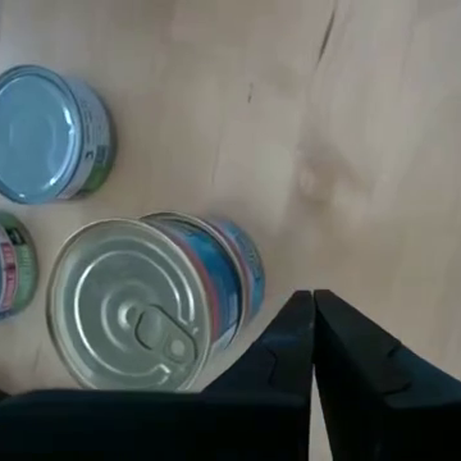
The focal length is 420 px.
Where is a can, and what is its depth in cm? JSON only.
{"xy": [42, 126], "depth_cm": 24.1}
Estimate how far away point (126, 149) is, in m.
0.262
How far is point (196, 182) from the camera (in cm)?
24.9
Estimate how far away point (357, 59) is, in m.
0.215
